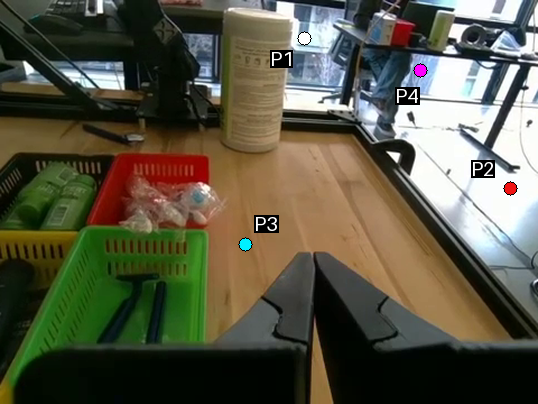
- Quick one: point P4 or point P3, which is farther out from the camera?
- That's point P4.
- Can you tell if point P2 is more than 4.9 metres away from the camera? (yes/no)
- No.
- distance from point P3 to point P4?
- roughly 3.62 metres
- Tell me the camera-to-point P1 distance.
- Close to 3.32 metres.
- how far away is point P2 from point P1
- Close to 2.15 metres.
